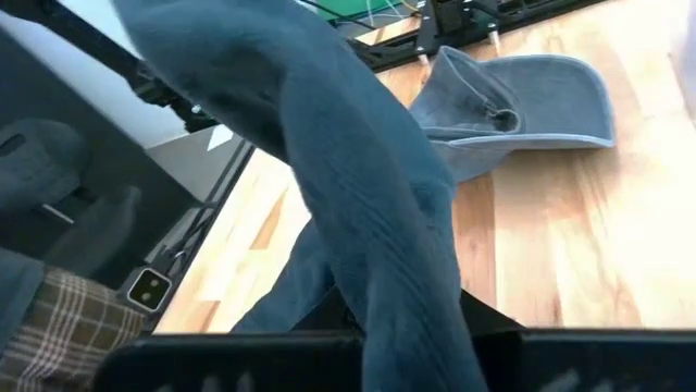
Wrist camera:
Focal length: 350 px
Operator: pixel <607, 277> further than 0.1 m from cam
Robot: yes
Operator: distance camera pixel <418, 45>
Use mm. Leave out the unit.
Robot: 572
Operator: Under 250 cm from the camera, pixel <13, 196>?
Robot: yes
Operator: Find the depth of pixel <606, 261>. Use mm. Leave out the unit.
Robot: 259
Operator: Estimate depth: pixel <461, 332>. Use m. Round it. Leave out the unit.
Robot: 0.06
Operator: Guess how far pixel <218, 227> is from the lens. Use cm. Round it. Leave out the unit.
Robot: 53
